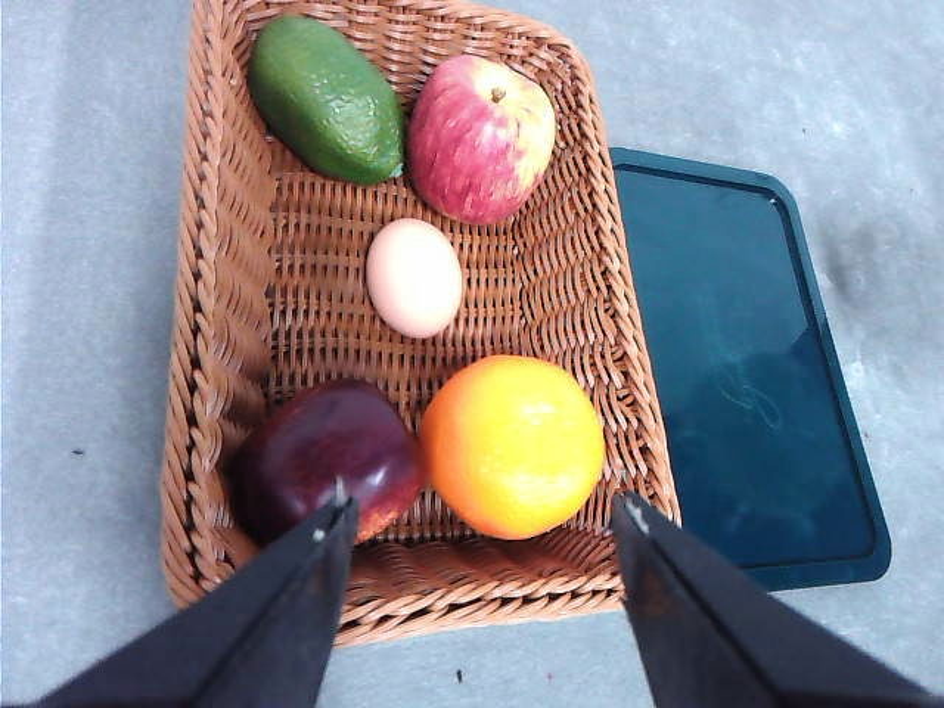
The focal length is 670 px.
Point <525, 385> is 7.1 centimeters above the work surface.
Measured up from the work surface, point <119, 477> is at 0.0 centimeters.
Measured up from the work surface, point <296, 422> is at 6.7 centimeters.
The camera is 30.4 centimeters above the work surface.
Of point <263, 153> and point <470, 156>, point <263, 153> is lower.
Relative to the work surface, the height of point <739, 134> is 0.0 centimeters.
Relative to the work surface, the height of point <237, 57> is 4.9 centimeters.
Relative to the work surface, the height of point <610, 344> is 5.5 centimeters.
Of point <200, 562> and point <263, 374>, point <200, 562> is higher.
